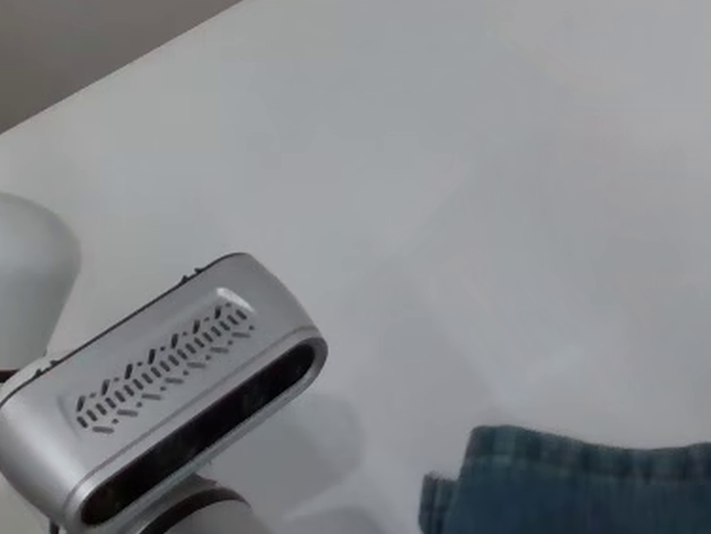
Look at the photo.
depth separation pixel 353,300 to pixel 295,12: 9.1 inches
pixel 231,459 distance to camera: 22.5 inches
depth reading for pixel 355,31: 31.5 inches
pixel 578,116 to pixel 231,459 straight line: 10.8 inches
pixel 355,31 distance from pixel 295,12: 2.7 inches
